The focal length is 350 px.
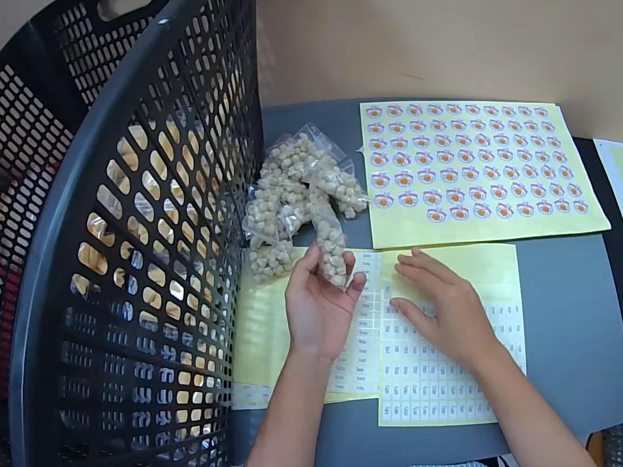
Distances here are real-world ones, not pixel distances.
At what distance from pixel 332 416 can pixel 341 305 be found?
0.120m

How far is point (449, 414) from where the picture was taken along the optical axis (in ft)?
1.018

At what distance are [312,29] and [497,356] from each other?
0.447 m

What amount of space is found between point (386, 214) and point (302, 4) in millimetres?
293

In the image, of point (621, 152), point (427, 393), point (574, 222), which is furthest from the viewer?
point (621, 152)

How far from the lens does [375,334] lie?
363mm

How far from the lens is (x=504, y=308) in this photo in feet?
1.132

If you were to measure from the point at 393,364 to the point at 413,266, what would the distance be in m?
0.106

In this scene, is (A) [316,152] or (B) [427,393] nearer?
(B) [427,393]

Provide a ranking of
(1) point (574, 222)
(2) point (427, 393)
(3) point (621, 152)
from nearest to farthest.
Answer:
(2) point (427, 393) → (1) point (574, 222) → (3) point (621, 152)

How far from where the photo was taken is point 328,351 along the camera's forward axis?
1.011 feet

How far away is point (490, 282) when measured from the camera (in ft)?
1.188

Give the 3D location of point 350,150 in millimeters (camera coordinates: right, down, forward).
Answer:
(50, -114, 473)

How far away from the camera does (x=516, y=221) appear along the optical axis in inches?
15.07

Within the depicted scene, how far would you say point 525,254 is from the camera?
1.205ft

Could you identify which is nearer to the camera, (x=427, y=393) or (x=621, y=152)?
(x=427, y=393)

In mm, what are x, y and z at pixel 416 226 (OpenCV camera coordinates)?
(123, -9, 401)

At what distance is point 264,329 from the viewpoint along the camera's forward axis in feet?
1.272

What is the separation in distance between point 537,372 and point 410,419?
15.4 centimetres

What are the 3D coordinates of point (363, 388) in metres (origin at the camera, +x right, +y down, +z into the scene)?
(0.049, 0.159, 0.337)

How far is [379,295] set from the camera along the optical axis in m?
0.381

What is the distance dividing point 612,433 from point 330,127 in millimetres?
923

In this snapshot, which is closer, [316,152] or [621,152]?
[316,152]
